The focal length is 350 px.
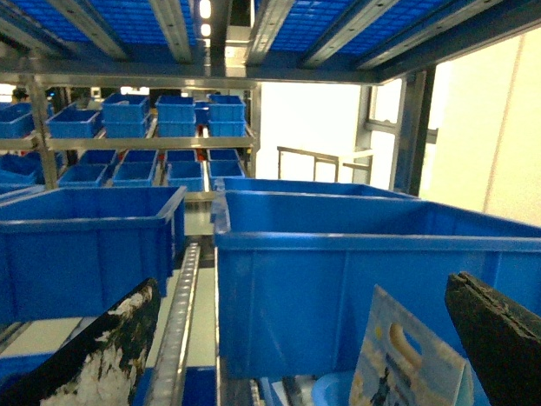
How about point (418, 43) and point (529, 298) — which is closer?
point (529, 298)

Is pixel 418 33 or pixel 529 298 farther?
pixel 418 33

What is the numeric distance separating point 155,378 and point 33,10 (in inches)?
26.03

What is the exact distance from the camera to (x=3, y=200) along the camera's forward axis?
756 millimetres

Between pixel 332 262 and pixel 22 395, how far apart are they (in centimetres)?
33.0

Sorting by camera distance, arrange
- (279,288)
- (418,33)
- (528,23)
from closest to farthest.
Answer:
(279,288), (528,23), (418,33)

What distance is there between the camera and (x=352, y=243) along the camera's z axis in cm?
36.6

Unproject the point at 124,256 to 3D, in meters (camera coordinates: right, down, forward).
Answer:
(-0.240, 0.088, 0.580)

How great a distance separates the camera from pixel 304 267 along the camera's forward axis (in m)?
0.368

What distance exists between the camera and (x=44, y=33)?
73.0cm

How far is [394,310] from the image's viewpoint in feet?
0.909

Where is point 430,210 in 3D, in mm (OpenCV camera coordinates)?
(345, 17, 750)

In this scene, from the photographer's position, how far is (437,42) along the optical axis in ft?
2.321

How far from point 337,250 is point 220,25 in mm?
553

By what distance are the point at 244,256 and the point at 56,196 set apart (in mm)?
736

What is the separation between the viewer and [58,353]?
0.229 ft

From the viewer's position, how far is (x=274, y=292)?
1.213ft
